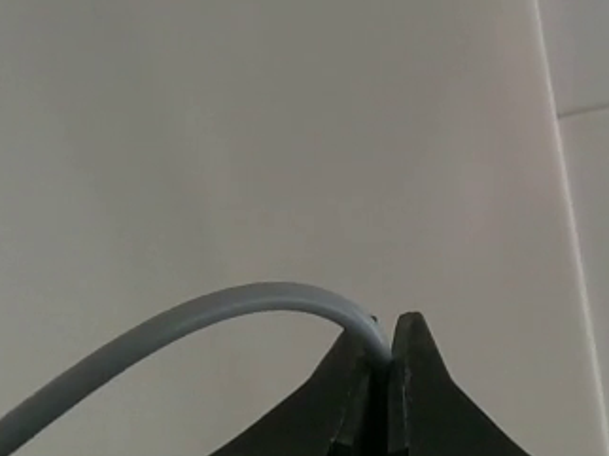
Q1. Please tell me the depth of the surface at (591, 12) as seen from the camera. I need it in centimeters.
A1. 46.5 centimeters.

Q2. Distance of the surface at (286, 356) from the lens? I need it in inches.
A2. 22.5 inches.

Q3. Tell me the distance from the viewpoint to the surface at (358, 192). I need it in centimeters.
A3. 51.8 centimeters.

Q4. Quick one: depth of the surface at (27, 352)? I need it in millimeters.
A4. 604 millimeters.

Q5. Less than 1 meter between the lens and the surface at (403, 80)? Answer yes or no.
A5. Yes.

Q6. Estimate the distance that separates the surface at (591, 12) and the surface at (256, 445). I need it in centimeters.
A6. 45.7 centimeters.

